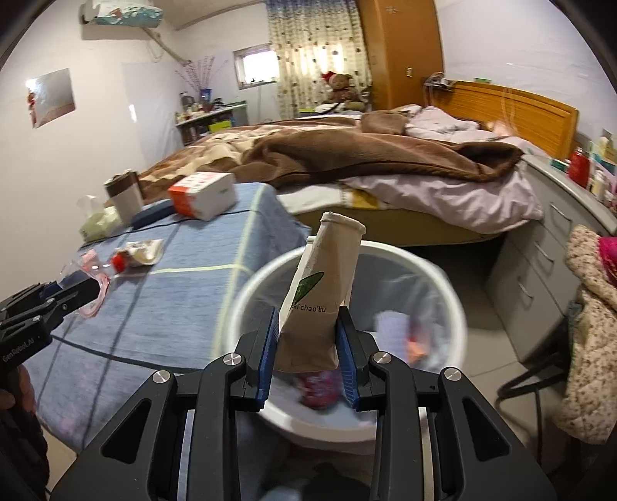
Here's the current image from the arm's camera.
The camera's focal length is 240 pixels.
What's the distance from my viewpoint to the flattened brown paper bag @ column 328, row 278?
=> 10.4 centimetres
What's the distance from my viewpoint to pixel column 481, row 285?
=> 77.4 centimetres
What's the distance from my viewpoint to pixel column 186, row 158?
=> 103.4 centimetres
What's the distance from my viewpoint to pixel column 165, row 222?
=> 45.2 centimetres
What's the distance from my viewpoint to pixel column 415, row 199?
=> 58.5 centimetres
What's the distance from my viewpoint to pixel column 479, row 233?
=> 59.3 centimetres
